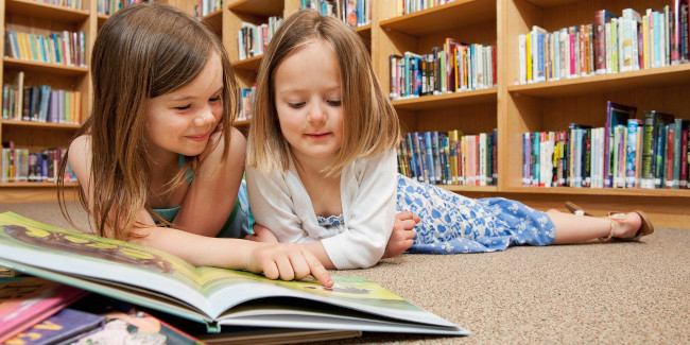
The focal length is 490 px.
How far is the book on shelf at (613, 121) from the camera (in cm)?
187.4
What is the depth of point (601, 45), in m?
1.889
